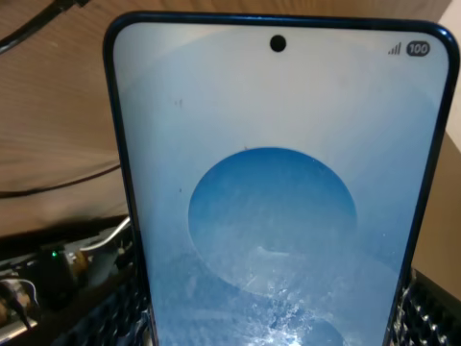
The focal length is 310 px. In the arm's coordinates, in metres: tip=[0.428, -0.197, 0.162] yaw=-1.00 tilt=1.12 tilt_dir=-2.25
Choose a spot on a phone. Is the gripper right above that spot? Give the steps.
Phone: at (279, 111)
Where the gripper would land: (272, 283)
Gap right in the picture ≈ 0.026 m
Gap up in the picture ≈ 0.031 m
Picture right, in the arm's axes = (cos(yaw), sin(yaw)) = (cos(-1.00), sin(-1.00)) = (0.540, -0.841)
Picture up, in the arm's axes = (-sin(yaw), cos(yaw)) = (0.841, 0.540)
Move = gap right · picture right + gap up · picture up = 0.026 · (0.540, -0.841) + 0.031 · (0.841, 0.540) = (0.040, -0.005) m
Goal = tip + move = (0.428, -0.197) + (0.040, -0.005) = (0.468, -0.202) m
Length of the move = √(0.040² + (-0.005)²) = 0.040 m
Lined up (within 0.02 m)? 0.040 ≥ 0.02, so no
